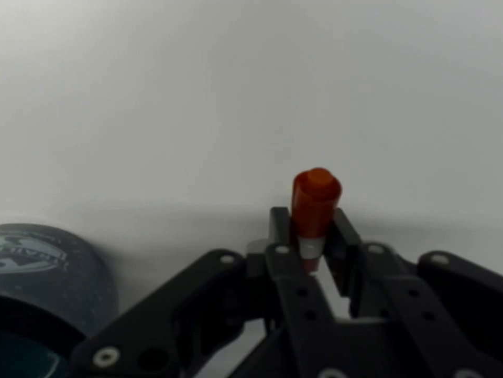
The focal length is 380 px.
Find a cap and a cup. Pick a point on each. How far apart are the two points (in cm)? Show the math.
Cap: pixel (315, 208), depth ≈ 14.4 cm
Cup: pixel (10, 260), depth ≈ 14.1 cm
Difference in the image plane ≈ 11.4 cm
Depth difference = 14.4 − 14.1 = 0.3 cm
Distance = √(difference in the image plane² + depth difference²) = √(11.4² + 0.3²) = 11.4 cm
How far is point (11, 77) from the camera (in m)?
0.179
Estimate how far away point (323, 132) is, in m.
0.228
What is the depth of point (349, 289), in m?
0.133
